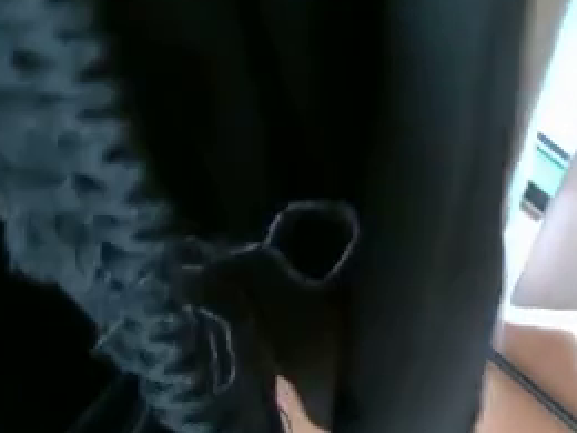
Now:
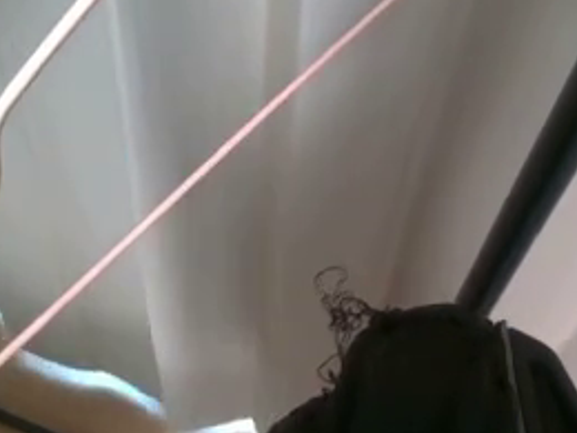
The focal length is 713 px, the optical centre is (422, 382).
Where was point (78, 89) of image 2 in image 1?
out of view
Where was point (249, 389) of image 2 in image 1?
out of view
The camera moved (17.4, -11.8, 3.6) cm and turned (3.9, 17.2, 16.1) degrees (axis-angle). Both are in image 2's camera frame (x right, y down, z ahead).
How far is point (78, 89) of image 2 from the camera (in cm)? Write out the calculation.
Same point in image 1: out of view, so can't triangulate
Depth ~ 64.7 cm
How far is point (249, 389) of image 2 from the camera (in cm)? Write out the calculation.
Same point in image 1: out of view, so can't triangulate
Depth ~ 114.1 cm
